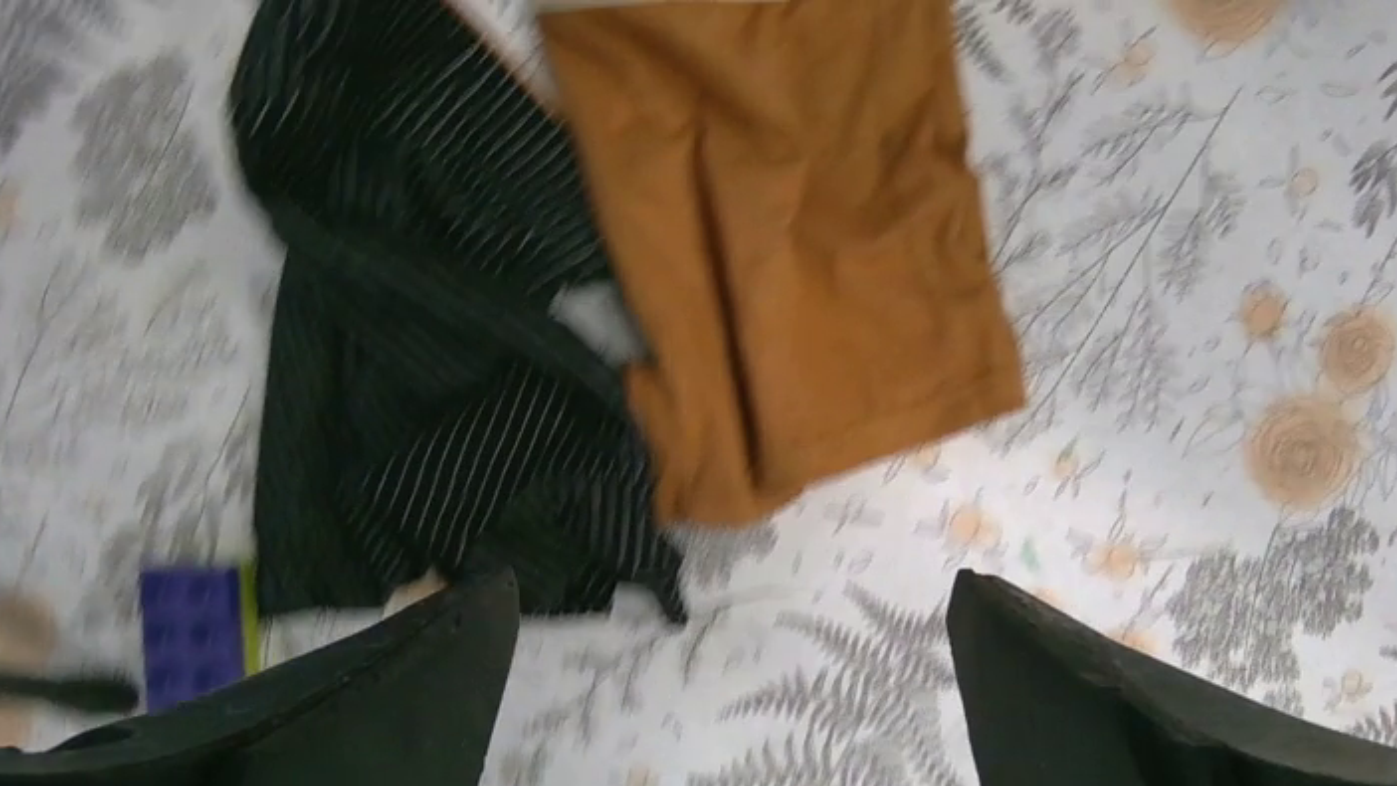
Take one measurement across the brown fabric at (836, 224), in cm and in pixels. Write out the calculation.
Physical span ≈ 13.0 cm
Edges: (615, 268), (978, 197)
Span in the image = √((978 - 615)² + (268 - 197)²) = 370 px
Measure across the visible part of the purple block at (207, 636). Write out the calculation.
Physical span ≈ 3.4 cm
Edges: (144, 640), (243, 635)
Span in the image = √((243 - 144)² + (640 - 635)²) = 99 px
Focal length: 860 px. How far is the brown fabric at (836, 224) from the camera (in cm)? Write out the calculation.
Distance = focal length × physical span / span in the image = 860 × 13.0 / 370 = 30.2 cm
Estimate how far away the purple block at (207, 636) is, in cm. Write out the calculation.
Distance = focal length × physical span / span in the image = 860 × 3.4 / 99 = 29.5 cm
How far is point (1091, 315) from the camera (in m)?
0.31
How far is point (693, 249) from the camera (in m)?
0.28
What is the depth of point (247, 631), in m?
0.31
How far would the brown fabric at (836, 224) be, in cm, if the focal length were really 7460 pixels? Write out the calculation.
Distance = focal length × physical span / span in the image = 7460 × 13.0 / 370 = 262.1 cm
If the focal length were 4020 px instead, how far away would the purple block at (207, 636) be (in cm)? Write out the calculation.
Distance = focal length × physical span / span in the image = 4020 × 3.4 / 99 = 138.1 cm
